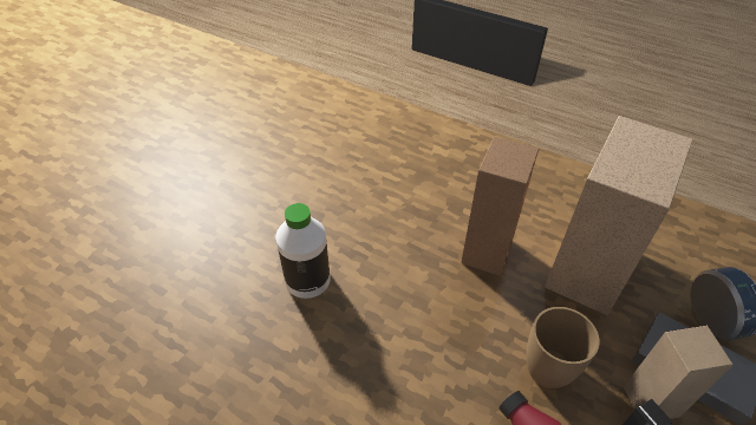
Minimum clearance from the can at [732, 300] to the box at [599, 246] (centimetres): 7.5
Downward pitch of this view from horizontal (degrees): 47
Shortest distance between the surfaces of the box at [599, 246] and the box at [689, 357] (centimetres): 9.3
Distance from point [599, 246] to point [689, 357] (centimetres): 15.3
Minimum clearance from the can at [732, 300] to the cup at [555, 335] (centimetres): 17.5
